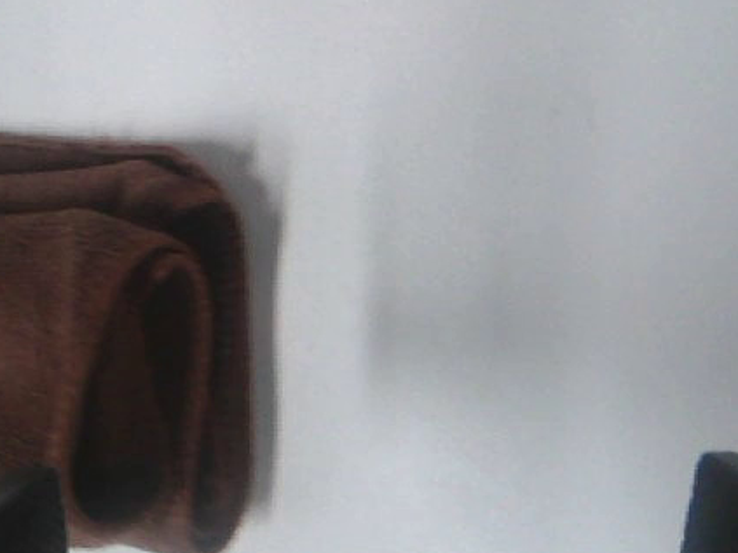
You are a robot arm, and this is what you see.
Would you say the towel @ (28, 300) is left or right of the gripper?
Easy: left.
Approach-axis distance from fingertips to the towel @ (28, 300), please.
7.9 centimeters forward.
